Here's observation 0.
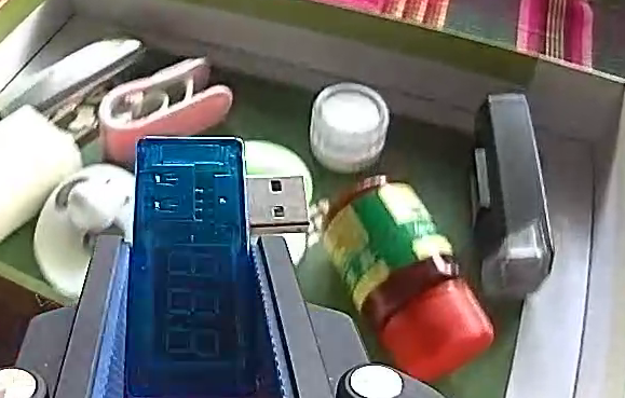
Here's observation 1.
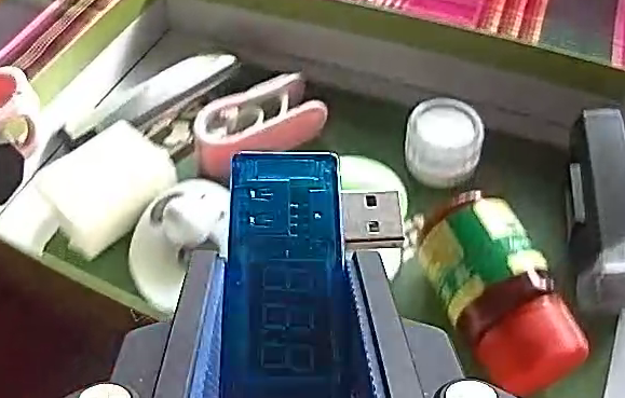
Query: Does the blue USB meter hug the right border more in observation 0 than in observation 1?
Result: No.
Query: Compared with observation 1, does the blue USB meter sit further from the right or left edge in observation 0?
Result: Right.
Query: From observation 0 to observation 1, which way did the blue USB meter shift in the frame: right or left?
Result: Right.
